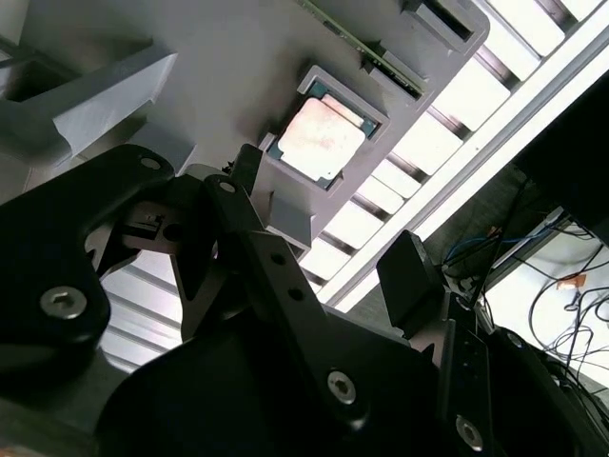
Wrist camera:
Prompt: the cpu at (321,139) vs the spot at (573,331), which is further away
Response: spot at (573,331)

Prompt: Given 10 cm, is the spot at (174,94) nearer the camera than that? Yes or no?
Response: No

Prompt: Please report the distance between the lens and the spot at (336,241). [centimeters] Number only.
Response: 30.0

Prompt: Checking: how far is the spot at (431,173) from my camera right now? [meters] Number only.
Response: 0.266

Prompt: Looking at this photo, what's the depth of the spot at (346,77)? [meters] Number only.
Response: 0.223

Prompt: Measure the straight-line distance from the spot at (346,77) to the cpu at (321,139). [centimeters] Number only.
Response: 3.9

